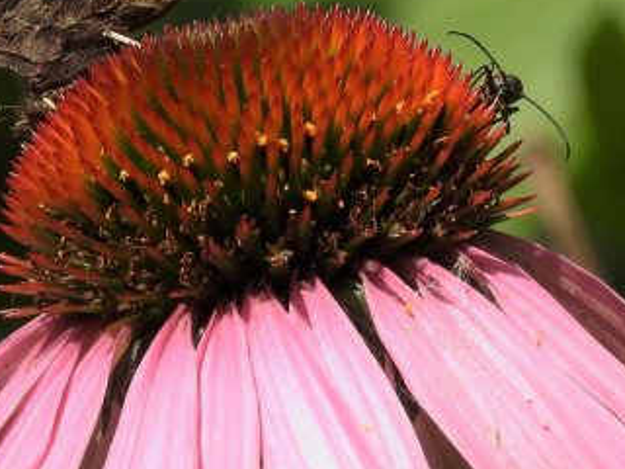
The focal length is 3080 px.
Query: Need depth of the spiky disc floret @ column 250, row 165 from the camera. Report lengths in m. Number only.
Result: 0.202
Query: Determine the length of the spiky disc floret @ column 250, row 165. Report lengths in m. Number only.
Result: 0.033
